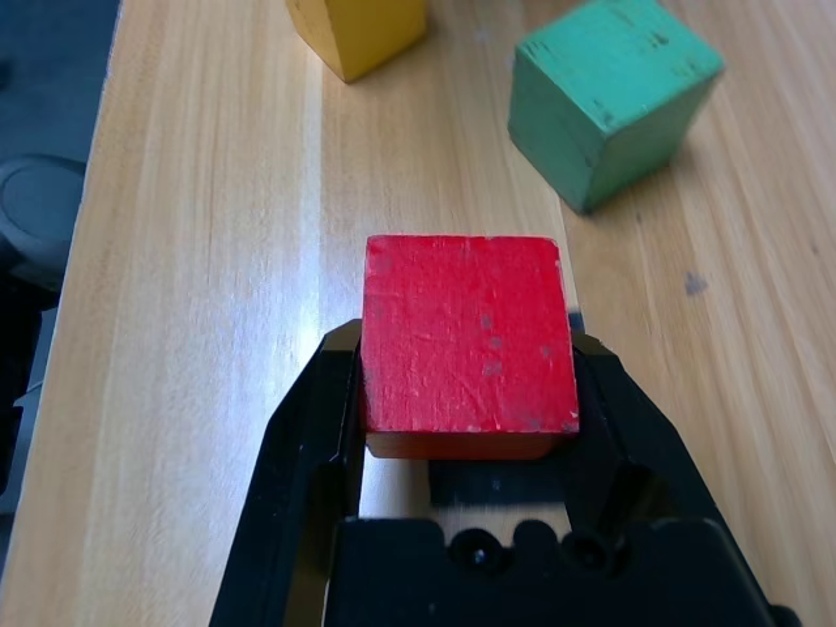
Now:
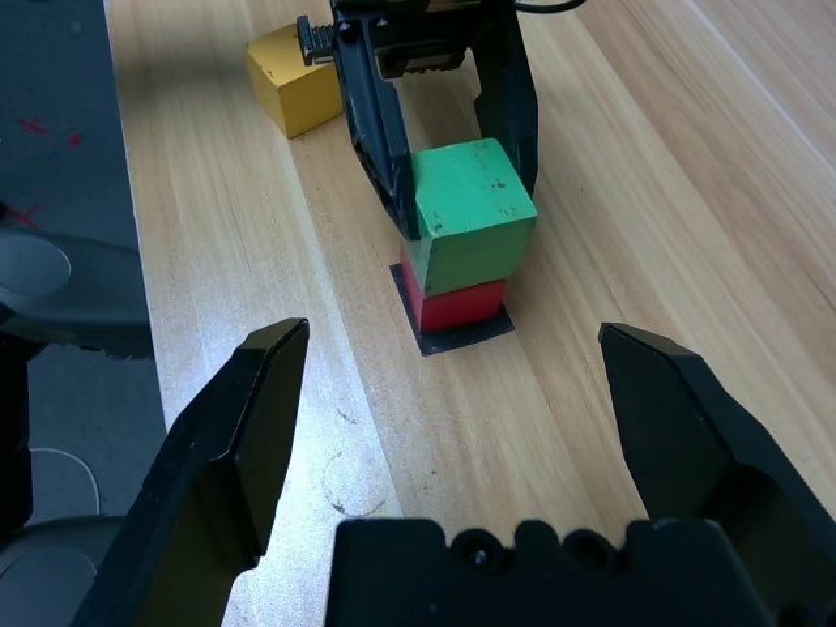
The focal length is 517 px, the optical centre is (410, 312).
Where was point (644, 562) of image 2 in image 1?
on the gripper
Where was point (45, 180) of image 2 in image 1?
hidden
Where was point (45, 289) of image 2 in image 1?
[57, 233]
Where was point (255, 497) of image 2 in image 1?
on the gripper
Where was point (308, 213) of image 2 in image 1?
[318, 206]
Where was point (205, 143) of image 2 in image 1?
[210, 77]
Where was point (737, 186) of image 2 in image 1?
out of view
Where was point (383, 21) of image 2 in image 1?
out of view
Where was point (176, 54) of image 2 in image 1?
out of view
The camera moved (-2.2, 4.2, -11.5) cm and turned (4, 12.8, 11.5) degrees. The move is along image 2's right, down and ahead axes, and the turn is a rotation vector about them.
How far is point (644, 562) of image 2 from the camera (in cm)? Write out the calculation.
Same point in image 1: it moves with the camera, so can't triangulate
Depth ≈ 5.9 cm
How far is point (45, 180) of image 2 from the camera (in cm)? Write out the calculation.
Same point in image 1: hidden, so can't triangulate
Depth ≈ 121.4 cm
